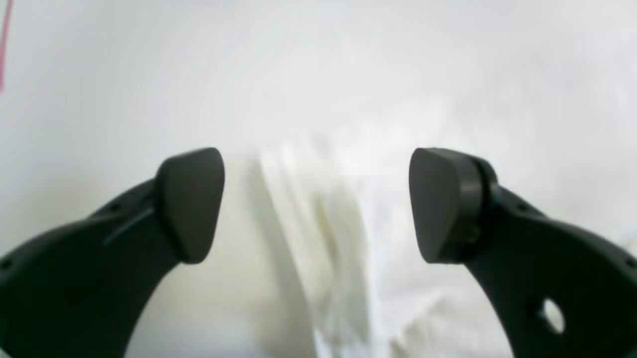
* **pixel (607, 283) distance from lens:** 0.045 meters
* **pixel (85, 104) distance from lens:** 0.205 meters
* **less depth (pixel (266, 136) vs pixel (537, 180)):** Pixel (537, 180)
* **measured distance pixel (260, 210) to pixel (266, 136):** 0.048 meters
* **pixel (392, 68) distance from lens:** 0.163 meters
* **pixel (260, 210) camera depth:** 0.175 meters
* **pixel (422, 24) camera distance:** 0.161 meters
